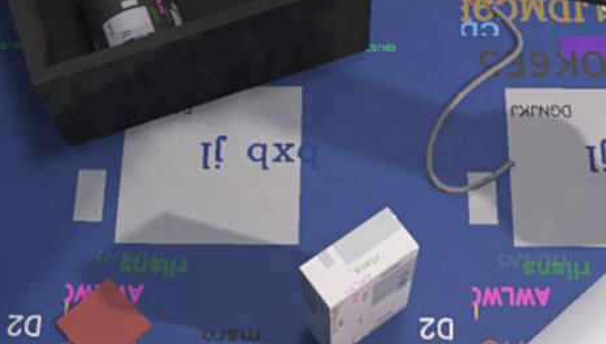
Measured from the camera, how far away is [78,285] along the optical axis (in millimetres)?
907

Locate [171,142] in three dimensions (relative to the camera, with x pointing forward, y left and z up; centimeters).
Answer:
(96.1, 12.3, 2.7)

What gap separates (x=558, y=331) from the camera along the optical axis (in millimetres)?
493

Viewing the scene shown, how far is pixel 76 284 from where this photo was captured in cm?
90.7

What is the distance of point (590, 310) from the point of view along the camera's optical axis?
48.9 centimetres

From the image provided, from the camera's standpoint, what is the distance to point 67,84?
0.869 m

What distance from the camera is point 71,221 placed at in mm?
932

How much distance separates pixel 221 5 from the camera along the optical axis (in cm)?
101.7

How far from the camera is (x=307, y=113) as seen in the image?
3.179ft

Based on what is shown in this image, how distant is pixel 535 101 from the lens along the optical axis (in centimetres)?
96.6
